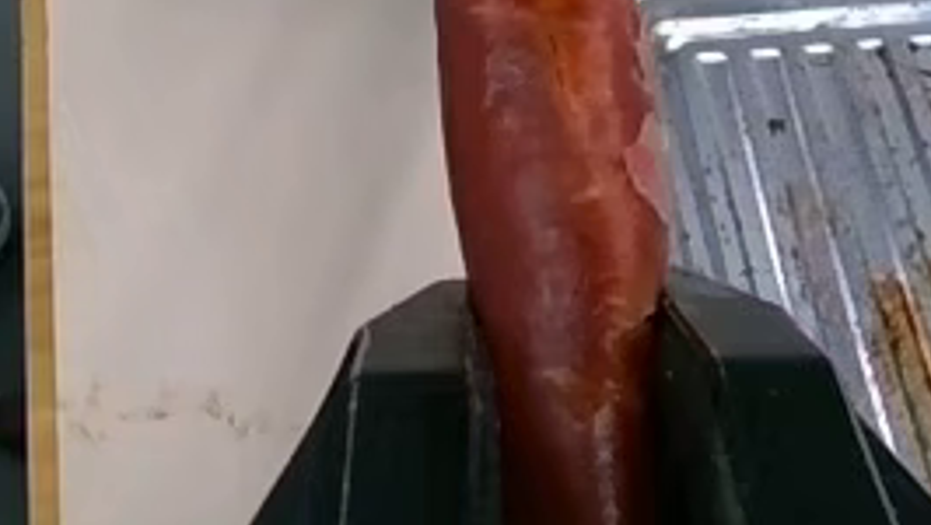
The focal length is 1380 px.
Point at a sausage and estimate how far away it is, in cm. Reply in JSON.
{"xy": [558, 166], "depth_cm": 8.8}
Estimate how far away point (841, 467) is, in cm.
6.8
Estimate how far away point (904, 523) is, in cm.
6.7
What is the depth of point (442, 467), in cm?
7.1
